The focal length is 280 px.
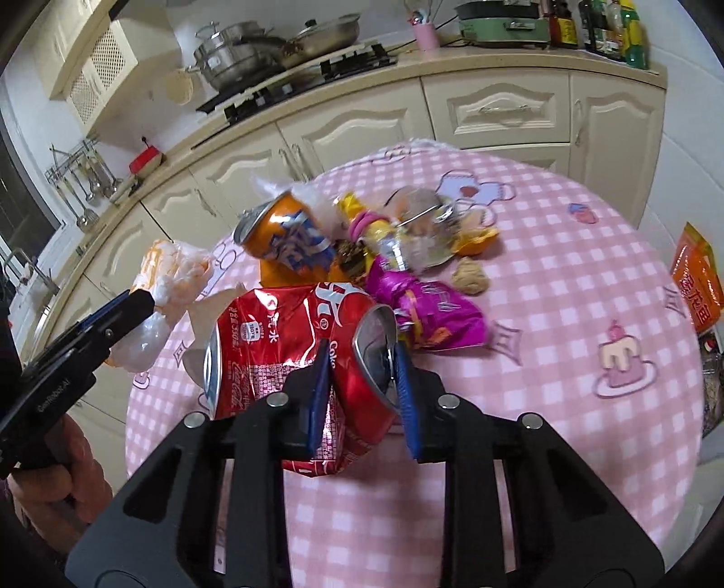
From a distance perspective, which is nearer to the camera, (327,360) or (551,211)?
(327,360)

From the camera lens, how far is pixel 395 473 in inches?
5.05

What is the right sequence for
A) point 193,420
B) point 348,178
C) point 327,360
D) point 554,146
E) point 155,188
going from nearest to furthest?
point 193,420
point 327,360
point 348,178
point 554,146
point 155,188

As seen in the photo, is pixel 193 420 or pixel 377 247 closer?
pixel 193 420

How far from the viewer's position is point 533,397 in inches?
5.07

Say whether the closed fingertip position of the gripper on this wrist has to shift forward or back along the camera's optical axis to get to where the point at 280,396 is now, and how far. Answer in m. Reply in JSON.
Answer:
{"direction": "back", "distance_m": 0.052}

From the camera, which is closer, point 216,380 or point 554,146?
point 216,380

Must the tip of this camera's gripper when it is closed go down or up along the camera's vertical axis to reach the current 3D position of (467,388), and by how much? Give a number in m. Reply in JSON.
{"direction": "down", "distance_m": 0.028}

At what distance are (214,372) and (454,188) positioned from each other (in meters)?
0.269

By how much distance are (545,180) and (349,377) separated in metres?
0.278

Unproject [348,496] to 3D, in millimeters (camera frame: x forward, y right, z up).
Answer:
(125, -9, -126)

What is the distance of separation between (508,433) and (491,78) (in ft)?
2.409

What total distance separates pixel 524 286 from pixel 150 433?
36.4 cm

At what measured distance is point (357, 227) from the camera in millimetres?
225

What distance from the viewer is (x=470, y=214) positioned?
20.0 cm

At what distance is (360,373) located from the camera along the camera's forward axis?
105 millimetres

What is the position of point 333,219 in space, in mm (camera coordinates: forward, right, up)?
(236, -26, 51)

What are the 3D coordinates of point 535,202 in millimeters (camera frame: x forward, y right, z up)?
(224, 163, 73)

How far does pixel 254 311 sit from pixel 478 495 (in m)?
0.118

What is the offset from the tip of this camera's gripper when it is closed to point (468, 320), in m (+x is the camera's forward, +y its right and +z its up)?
(0.024, 0.059, 0.012)

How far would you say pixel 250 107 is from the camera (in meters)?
0.789

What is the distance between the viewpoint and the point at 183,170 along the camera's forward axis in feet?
2.659

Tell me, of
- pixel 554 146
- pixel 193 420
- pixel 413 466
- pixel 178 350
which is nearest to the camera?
pixel 193 420

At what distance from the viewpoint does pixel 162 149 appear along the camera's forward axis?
1.313m

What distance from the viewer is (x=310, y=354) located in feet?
0.375

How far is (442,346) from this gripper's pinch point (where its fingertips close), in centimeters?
5.6

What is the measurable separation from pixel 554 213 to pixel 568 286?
0.084 meters
